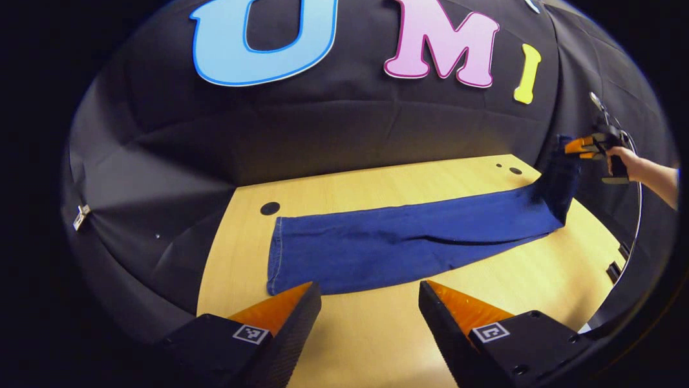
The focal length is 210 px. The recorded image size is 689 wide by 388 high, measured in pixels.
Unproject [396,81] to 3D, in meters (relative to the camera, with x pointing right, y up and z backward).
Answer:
(0.109, 0.290, -0.391)

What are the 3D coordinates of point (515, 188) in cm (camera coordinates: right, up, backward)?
(54.5, 2.0, -49.7)

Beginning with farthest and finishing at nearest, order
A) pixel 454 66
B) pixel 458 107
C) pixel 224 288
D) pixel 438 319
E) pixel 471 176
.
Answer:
1. pixel 471 176
2. pixel 458 107
3. pixel 454 66
4. pixel 224 288
5. pixel 438 319

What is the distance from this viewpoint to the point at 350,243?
387 millimetres

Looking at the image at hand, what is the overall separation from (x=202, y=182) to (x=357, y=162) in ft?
1.563

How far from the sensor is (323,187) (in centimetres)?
57.2

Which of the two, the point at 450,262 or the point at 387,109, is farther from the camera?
the point at 387,109

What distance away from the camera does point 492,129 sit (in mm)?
557

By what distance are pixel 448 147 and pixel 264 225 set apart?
0.606 meters

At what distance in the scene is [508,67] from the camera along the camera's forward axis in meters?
0.360

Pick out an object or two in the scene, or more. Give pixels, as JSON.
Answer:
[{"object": "wooden table", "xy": [370, 357]}]

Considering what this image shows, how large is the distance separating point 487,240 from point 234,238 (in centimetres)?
55.2

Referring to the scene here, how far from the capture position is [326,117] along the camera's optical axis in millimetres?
443

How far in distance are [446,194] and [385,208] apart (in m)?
0.184

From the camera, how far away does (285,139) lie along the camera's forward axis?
0.474 meters

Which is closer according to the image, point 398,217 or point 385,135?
point 398,217

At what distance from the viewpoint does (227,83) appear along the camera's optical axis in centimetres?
31.1

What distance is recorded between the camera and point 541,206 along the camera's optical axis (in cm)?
39.1
